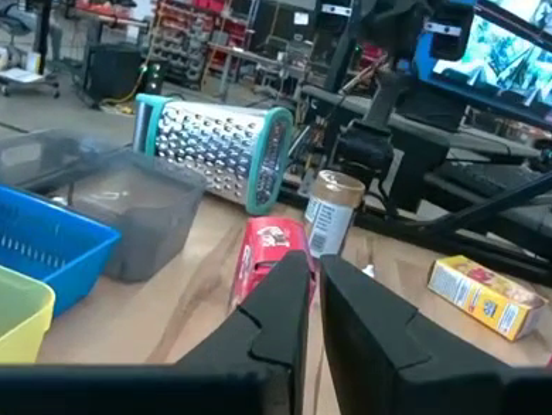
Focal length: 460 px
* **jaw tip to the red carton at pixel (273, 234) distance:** 20.8 cm.
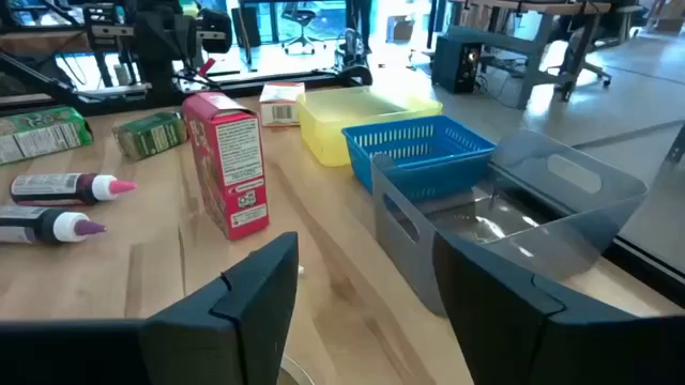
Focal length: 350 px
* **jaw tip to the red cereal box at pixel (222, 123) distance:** 21.2 cm.
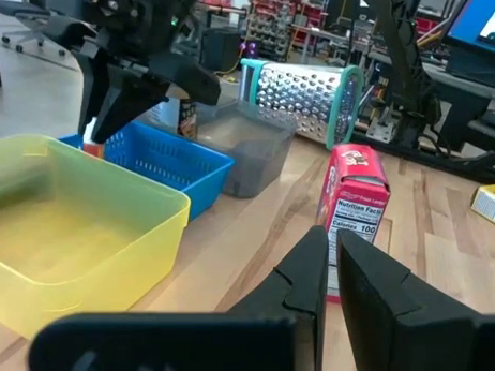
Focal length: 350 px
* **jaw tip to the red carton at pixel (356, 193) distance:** 16.4 cm.
